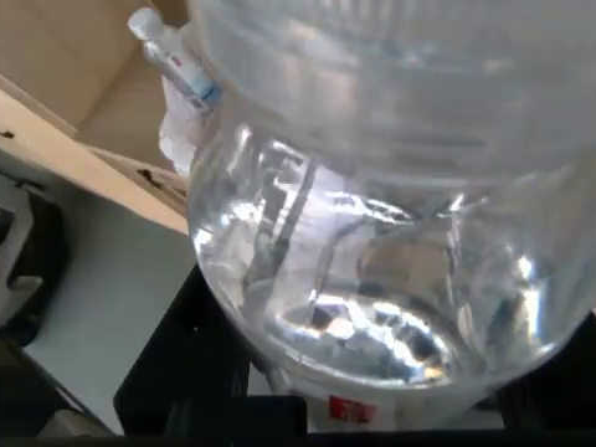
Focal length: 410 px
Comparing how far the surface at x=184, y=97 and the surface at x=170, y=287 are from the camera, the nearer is the surface at x=184, y=97.
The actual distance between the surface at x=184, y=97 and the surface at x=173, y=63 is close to 50 millimetres.
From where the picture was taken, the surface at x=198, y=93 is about 594 millimetres away.
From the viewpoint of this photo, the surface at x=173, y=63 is 558 millimetres away.
